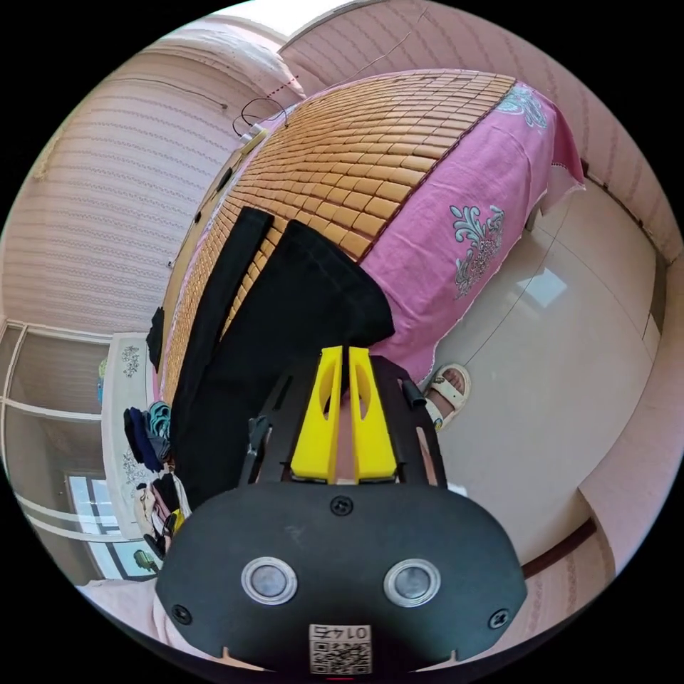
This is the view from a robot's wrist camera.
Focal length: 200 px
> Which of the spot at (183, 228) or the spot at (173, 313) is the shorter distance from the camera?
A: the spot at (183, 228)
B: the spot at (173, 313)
B
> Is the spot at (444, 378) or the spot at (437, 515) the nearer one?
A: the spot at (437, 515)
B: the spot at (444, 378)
A
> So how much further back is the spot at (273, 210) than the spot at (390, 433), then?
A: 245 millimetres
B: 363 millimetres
A
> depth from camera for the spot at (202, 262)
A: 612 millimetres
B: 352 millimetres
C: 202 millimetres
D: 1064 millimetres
A
